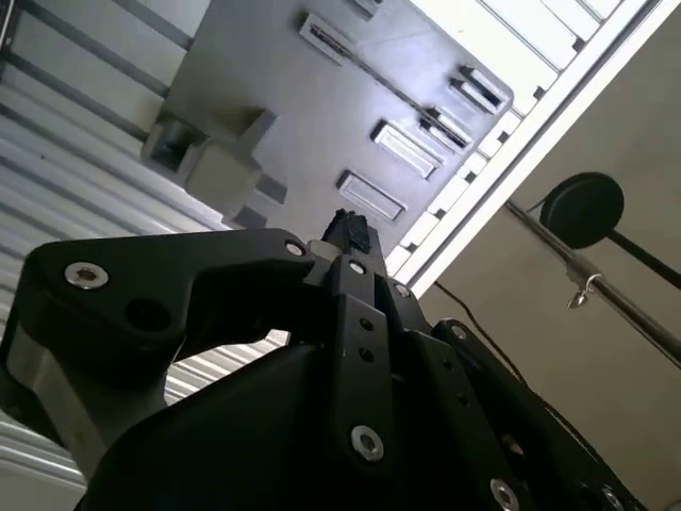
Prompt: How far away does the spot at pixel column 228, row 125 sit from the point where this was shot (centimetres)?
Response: The estimated depth of the spot at pixel column 228, row 125 from the camera is 31.9 centimetres.

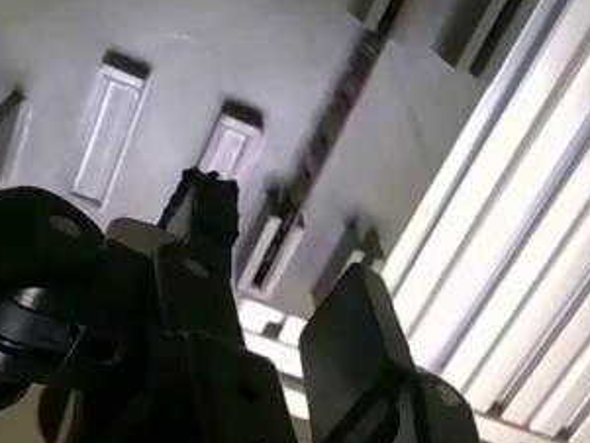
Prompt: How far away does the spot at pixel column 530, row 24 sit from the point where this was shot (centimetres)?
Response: The estimated depth of the spot at pixel column 530, row 24 from the camera is 30.2 centimetres.

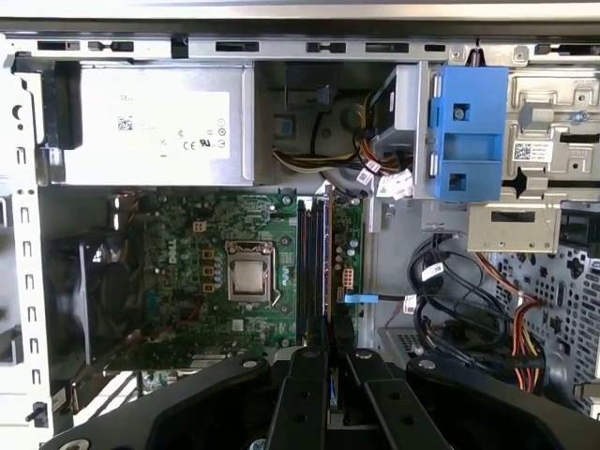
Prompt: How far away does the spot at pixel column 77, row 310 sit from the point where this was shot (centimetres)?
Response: The estimated depth of the spot at pixel column 77, row 310 from the camera is 26.4 centimetres.

